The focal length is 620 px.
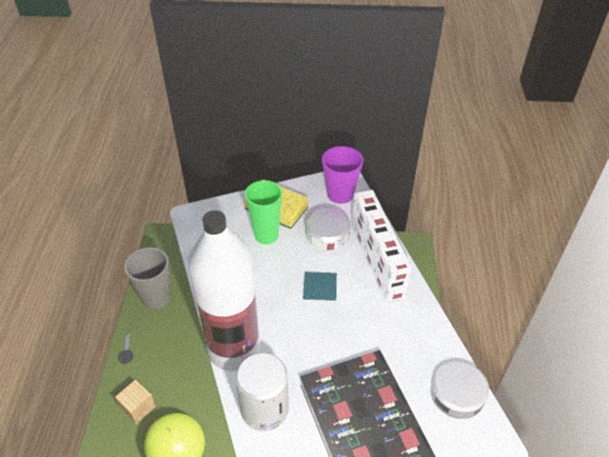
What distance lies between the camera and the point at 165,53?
129.9 cm

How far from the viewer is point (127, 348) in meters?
1.02

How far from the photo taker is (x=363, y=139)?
1.44 metres

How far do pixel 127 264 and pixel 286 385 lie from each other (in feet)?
1.15

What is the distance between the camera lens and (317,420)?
0.92 m

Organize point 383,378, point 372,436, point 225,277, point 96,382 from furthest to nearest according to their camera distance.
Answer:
point 96,382
point 383,378
point 372,436
point 225,277

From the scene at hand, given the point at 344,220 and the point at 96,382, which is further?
the point at 96,382

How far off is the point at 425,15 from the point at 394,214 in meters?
0.56

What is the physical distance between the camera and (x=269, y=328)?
105.0 cm

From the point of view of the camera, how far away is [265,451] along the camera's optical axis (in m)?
0.91

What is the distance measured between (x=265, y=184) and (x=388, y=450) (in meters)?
0.51

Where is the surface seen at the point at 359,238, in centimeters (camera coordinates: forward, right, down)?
(117.1, 10.4, 1.9)

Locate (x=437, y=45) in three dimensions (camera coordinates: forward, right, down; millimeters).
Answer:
(1255, 270, -372)

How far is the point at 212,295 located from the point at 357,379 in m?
0.27

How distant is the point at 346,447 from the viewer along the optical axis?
34.64 inches

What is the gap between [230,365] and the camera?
98.2 cm

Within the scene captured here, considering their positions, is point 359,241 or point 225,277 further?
point 359,241
